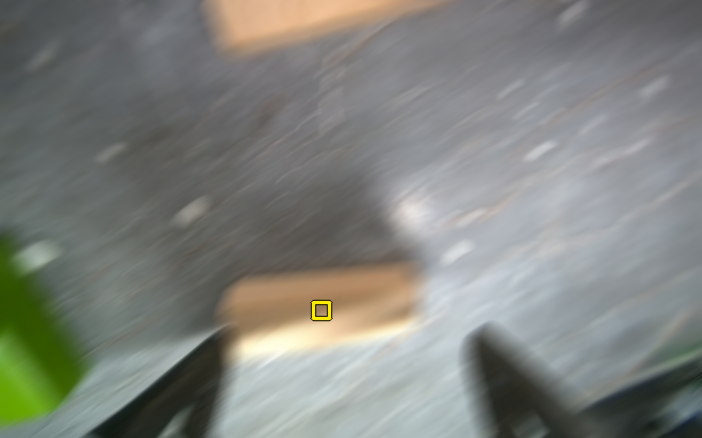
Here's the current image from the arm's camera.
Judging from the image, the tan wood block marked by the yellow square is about 74 millimetres long.
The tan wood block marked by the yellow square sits 94 millimetres from the camera.
